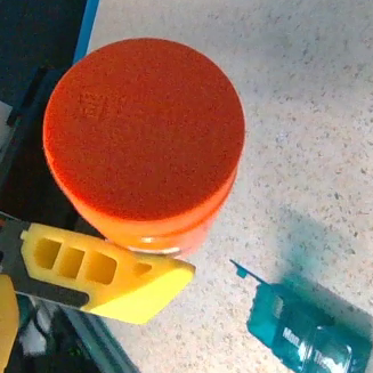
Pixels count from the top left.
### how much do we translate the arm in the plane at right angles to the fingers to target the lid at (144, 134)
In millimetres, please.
left by 13mm, up by 26mm

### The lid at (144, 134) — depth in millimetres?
104mm

